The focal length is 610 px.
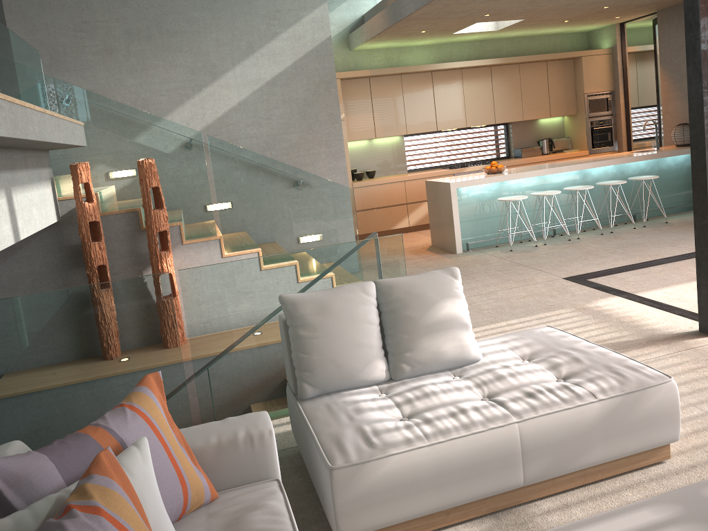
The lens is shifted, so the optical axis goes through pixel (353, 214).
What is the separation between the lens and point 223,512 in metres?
2.04

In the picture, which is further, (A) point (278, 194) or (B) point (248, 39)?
(B) point (248, 39)

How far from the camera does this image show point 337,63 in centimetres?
971

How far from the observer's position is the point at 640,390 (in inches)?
103

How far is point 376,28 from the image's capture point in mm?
8420

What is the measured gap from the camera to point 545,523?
95.1 inches

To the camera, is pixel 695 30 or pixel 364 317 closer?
pixel 364 317

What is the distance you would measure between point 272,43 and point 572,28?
5.73 meters

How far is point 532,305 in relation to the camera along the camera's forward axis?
5218 millimetres

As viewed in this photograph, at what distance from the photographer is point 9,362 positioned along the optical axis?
3194 mm

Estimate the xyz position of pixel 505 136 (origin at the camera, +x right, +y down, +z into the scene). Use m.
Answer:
(2.67, -1.37, 10.80)

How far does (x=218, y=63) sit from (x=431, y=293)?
4.53 m

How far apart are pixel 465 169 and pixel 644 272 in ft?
13.8

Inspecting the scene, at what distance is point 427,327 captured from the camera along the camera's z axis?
119 inches

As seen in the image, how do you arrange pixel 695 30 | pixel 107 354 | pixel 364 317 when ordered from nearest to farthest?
pixel 364 317 < pixel 107 354 < pixel 695 30

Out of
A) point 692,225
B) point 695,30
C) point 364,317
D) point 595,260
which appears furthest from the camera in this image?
point 692,225

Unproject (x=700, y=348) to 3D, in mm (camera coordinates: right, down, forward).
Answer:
(2225, 859, 3921)

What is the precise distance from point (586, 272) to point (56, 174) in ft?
16.4

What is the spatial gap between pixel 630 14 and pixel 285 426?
8563mm

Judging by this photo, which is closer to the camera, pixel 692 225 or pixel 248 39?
pixel 248 39

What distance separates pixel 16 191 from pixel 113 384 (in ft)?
4.74

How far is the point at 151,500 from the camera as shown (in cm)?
174

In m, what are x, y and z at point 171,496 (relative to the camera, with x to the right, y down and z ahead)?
(-0.58, 0.90, 1.94)
